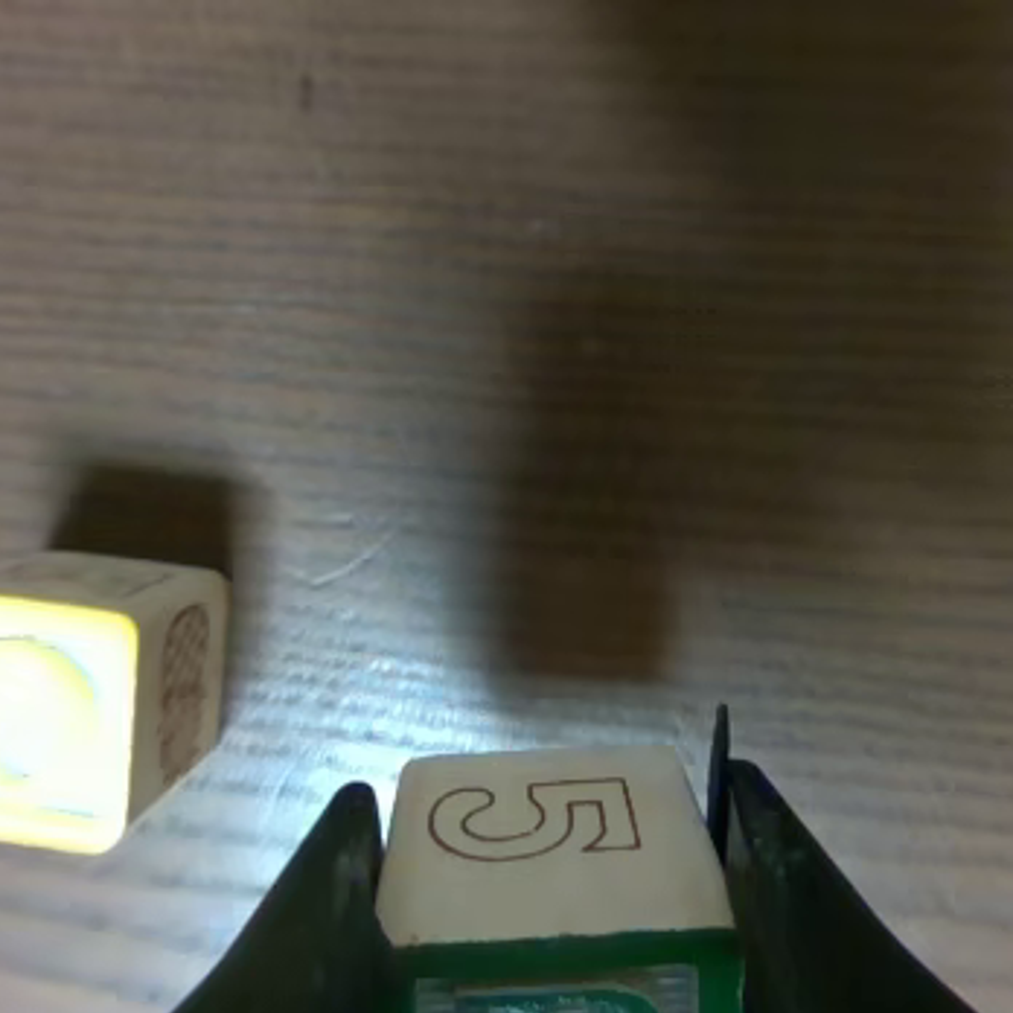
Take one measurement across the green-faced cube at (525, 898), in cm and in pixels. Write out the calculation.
True size ≈ 2.8 cm
Edge pixels: (379, 898), (726, 898)
Size in pixels = 726 - 379 = 347 px
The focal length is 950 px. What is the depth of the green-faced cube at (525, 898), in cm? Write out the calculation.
Depth = focal length · true size / size in pixels = 950 · 2.8 / 347 = 7.7 cm
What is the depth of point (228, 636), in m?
0.140
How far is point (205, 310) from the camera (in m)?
0.136
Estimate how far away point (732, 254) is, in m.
0.131
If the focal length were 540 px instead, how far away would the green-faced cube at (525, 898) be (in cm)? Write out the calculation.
Depth = focal length · true size / size in pixels = 540 · 2.8 / 347 = 4.4 cm
